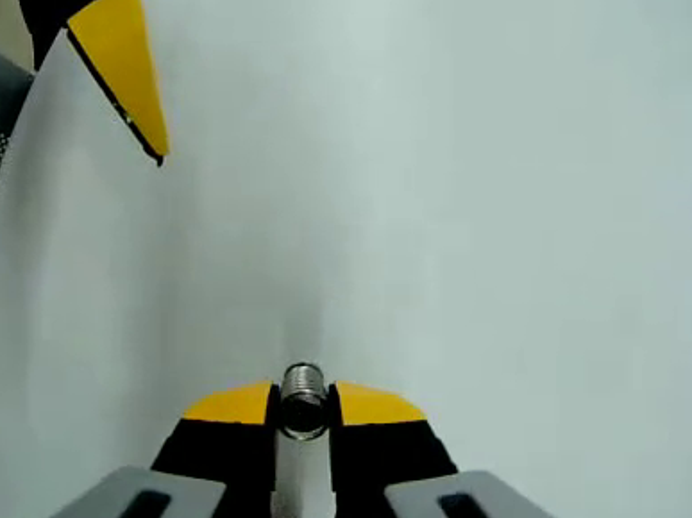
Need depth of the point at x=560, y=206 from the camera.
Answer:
188 mm
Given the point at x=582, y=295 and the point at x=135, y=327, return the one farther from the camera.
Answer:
the point at x=582, y=295
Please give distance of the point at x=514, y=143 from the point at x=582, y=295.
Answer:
94 mm
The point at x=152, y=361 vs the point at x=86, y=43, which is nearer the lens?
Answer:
the point at x=86, y=43
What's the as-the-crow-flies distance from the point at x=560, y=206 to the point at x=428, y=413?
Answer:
131 mm
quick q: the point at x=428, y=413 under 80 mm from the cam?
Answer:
no
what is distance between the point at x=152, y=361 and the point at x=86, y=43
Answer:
132 mm
